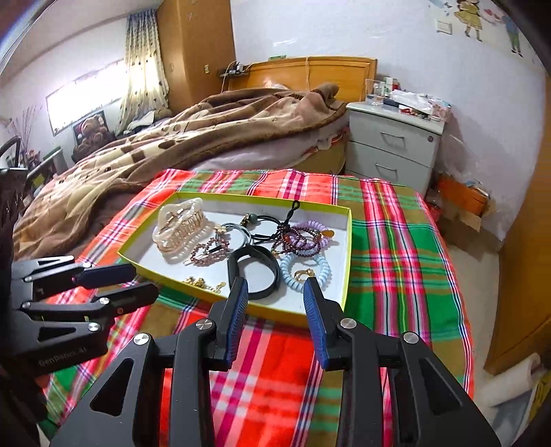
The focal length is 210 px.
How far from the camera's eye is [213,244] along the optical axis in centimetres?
26.9

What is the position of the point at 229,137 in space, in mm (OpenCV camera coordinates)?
(-141, -297, 615)

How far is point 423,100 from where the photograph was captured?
2.087 feet

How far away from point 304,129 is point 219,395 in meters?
0.719

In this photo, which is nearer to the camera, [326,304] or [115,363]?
[115,363]

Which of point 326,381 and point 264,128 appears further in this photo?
point 264,128

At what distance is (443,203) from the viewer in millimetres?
774

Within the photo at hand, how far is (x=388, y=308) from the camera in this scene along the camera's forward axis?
0.180m

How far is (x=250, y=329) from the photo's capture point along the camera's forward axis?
0.183m

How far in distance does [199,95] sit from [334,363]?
2171mm

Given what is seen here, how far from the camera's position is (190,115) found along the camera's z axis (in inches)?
44.98

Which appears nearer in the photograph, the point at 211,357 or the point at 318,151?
the point at 211,357

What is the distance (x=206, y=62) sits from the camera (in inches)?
57.49

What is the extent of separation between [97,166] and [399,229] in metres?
1.361

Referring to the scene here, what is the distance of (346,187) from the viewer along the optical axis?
344 mm

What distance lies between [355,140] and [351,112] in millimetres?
123

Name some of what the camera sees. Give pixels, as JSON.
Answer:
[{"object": "blue coil tie", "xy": [305, 270]}]

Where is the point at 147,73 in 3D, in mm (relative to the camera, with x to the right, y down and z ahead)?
(-1465, -1821, 1607)
